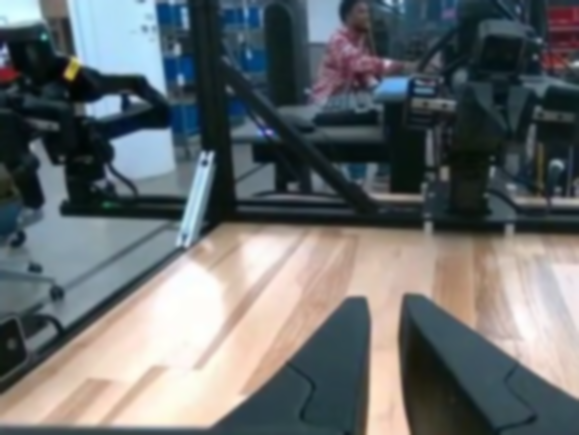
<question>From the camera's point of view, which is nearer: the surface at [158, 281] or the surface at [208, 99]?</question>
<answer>the surface at [158, 281]</answer>
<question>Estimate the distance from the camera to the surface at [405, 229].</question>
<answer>approx. 78.2 cm</answer>
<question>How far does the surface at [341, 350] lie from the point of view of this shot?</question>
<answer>approx. 7.9 cm</answer>
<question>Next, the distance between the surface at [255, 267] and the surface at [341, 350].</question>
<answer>approx. 60.1 cm</answer>
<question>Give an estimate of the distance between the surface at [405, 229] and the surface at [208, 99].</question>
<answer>approx. 34.0 cm</answer>
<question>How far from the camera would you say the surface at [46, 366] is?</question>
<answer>approx. 48.3 cm</answer>
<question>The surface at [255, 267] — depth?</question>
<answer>approx. 67.7 cm</answer>
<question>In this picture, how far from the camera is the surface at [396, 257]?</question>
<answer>approx. 67.8 cm</answer>
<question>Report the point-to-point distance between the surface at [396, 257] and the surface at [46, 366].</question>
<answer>approx. 40.5 cm</answer>
